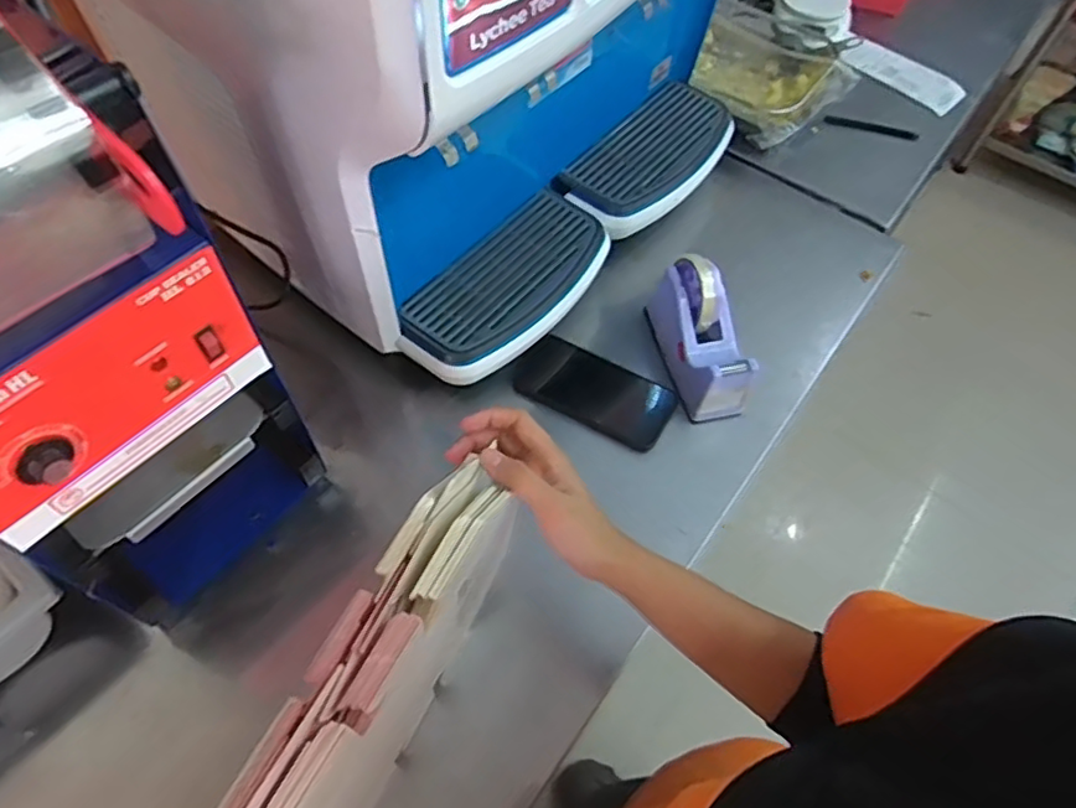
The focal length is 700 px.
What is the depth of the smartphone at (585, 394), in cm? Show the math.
Opposite edges: (522, 356), (665, 426)
True span across the line of sight ~ 17.4 cm
Span in pixels = sqrt((665 - 522)**2 + (426 - 356)**2) = 159 px
Distance from the camera = focal length * true span / span in pixels = 700 * 17.4 / 159 = 76.6 cm
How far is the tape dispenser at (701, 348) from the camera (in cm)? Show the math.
Opposite edges: (671, 265), (731, 416)
True span across the line of sight ~ 17.6 cm
Span in pixels = sqrt((731 - 671)**2 + (416 - 265)**2) = 162 px
Distance from the camera = focal length * true span / span in pixels = 700 * 17.6 / 162 = 76.0 cm
